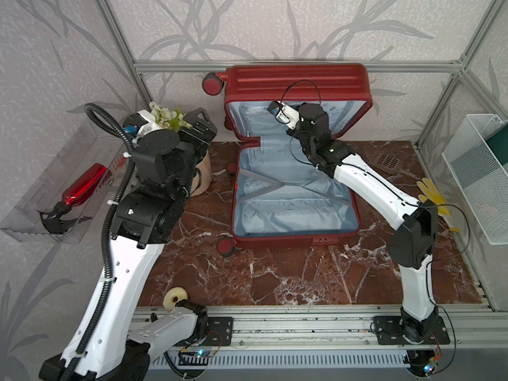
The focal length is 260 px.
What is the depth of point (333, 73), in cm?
73.4
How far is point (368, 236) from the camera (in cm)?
94.5
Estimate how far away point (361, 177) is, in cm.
56.7
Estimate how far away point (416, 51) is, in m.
0.944
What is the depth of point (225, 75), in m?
0.716
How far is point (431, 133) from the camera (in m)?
1.184
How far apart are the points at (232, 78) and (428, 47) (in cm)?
70.9
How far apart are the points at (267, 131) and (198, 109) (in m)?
0.431
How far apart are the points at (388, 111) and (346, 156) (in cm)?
67.3
